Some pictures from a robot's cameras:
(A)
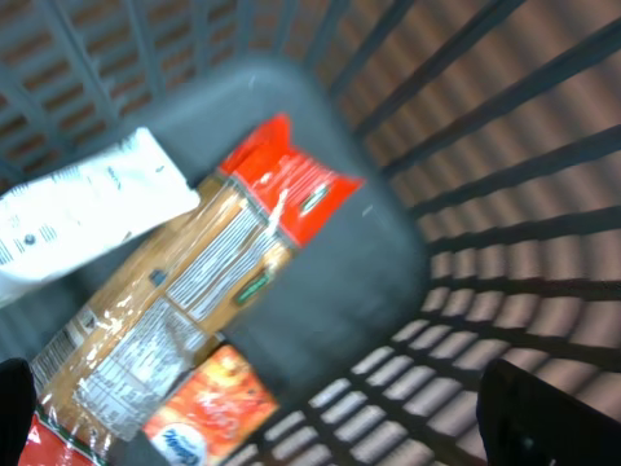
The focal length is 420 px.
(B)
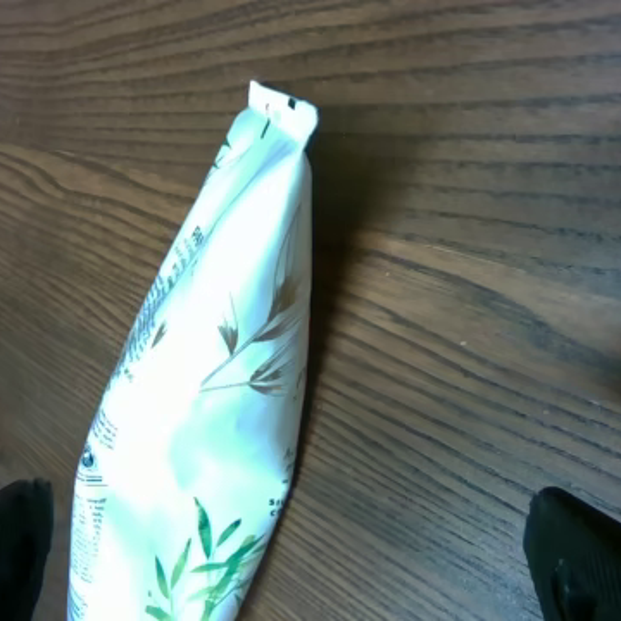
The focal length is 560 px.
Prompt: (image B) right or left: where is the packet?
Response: left

